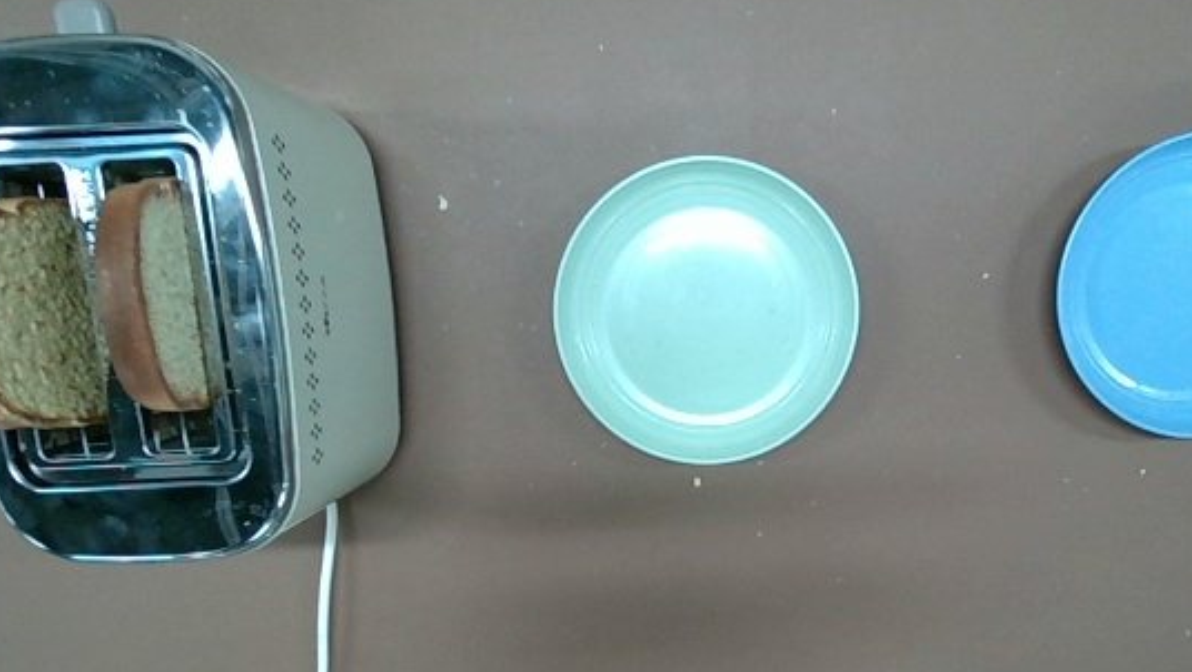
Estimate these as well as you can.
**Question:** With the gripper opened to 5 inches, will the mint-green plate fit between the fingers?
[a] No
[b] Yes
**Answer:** a

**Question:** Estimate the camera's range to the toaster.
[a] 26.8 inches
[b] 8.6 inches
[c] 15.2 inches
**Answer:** c

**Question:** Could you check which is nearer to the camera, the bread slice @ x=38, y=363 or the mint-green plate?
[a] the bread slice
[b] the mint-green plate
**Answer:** a

